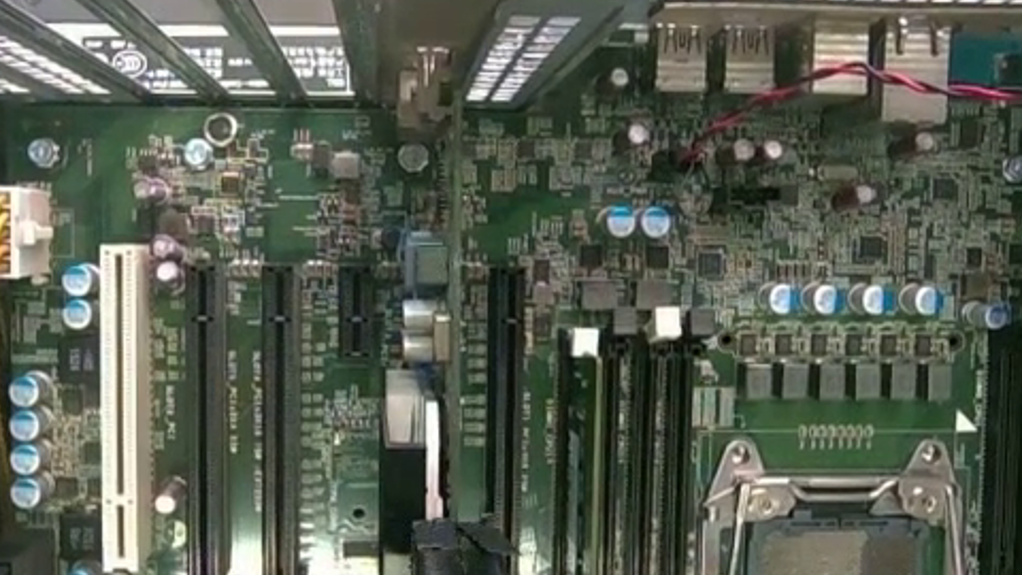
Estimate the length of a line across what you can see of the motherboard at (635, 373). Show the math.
Actual span ≈ 27.3 cm
Opposite edges: (14, 340), (986, 393)
Span in pixels = sqrt((986 - 14)^2 + (393 - 340)^2) = 973 px
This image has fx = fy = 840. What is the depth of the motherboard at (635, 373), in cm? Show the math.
Depth = focal length * actual span / span in pixels = 840 * 27.3 / 973 = 23.6 cm
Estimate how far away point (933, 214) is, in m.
0.23
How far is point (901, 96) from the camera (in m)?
0.20
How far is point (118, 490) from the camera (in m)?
0.22
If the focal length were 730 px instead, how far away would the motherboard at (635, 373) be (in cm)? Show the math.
Depth = focal length * actual span / span in pixels = 730 * 27.3 / 973 = 20.5 cm
